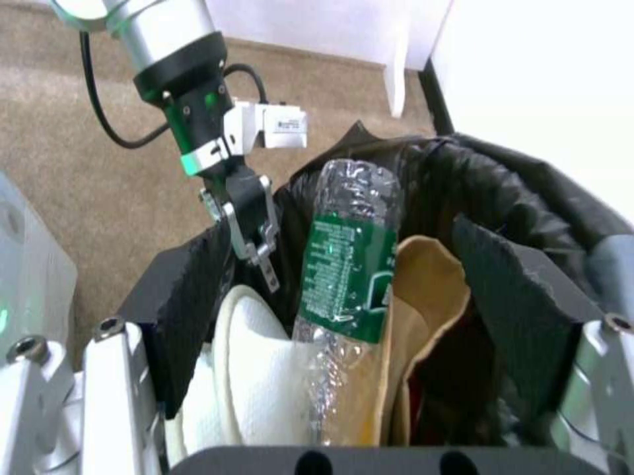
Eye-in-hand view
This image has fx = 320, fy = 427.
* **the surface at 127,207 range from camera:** 55.8 cm
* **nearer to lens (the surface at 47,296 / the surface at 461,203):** the surface at 461,203
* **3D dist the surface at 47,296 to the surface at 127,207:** 22.0 cm
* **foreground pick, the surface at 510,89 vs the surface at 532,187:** the surface at 532,187
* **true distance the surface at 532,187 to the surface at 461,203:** 4.0 cm
